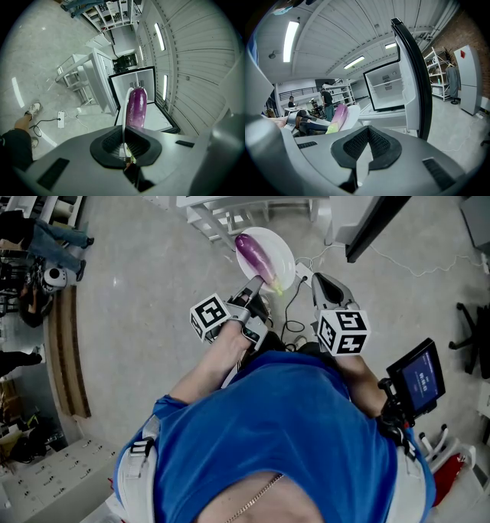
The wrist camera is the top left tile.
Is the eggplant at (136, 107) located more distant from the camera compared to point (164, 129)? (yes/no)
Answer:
No
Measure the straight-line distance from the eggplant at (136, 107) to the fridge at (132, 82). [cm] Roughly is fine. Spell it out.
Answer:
Sixty-seven centimetres
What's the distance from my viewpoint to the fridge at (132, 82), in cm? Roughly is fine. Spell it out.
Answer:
Seventy-four centimetres
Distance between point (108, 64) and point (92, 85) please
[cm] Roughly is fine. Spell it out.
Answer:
Thirty-two centimetres
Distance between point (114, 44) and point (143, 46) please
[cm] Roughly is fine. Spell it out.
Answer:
Two hundred forty-two centimetres
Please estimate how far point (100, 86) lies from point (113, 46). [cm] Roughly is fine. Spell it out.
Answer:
Five hundred fifty-three centimetres
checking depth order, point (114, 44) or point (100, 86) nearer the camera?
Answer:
Point (100, 86)
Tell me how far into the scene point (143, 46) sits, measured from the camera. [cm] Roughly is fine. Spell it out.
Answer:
Three hundred thirty-three centimetres
